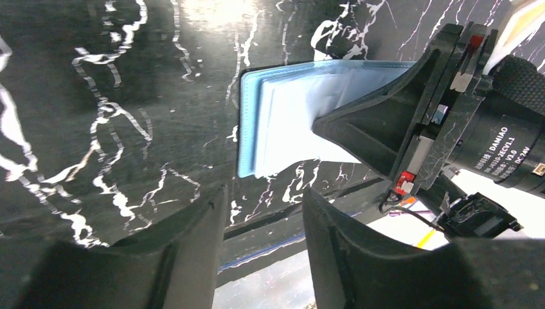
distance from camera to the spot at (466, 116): 14.2 centimeters
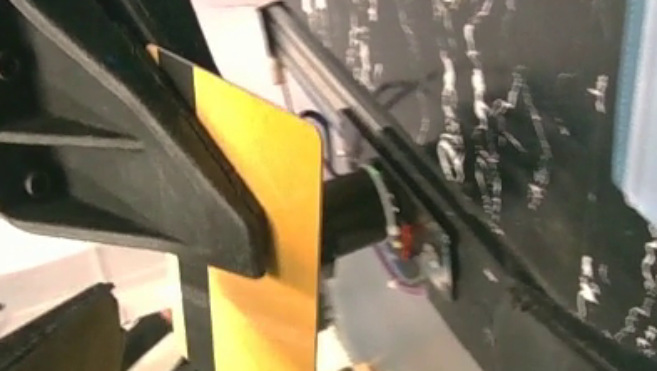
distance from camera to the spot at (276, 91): 86.8 centimeters
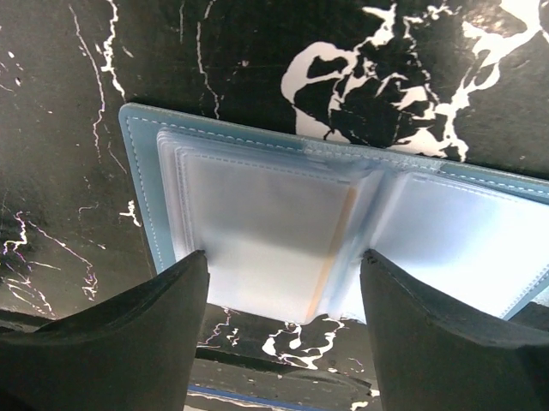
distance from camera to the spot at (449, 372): 6.6 centimeters
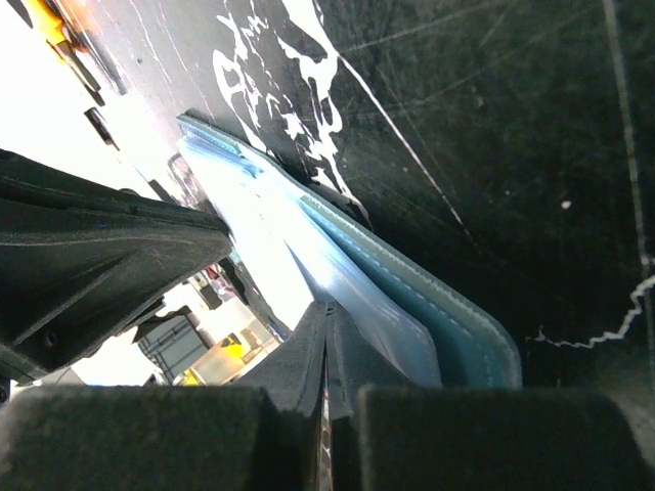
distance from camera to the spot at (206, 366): 87.5 centimeters
